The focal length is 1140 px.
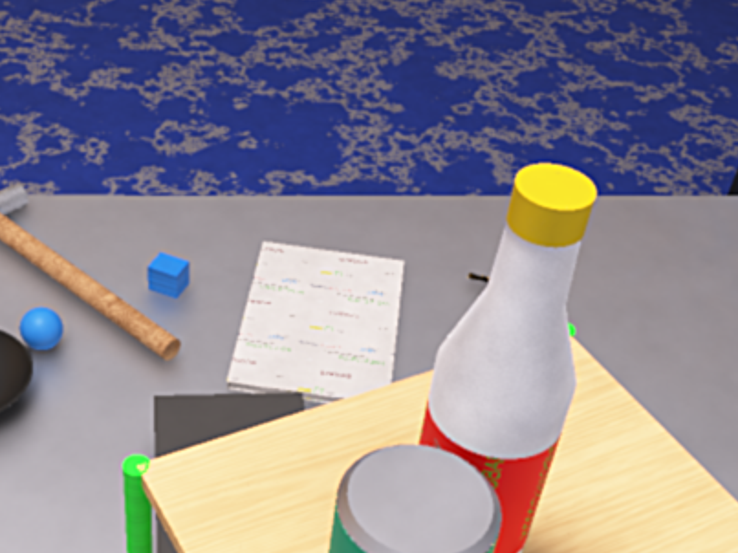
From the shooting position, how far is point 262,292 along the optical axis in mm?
1222

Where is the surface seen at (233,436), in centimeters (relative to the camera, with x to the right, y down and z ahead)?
(-7.6, 8.9, 62.6)

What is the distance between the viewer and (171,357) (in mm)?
1136

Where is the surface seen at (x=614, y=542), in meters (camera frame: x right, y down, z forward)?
(0.129, 0.140, 0.598)

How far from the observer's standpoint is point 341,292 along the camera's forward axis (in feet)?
4.060

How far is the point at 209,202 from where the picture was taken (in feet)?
4.465

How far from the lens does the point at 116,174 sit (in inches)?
114.80

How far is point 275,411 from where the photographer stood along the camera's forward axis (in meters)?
1.033

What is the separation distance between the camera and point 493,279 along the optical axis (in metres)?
0.453

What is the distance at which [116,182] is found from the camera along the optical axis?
289.0cm

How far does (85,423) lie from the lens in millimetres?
1055
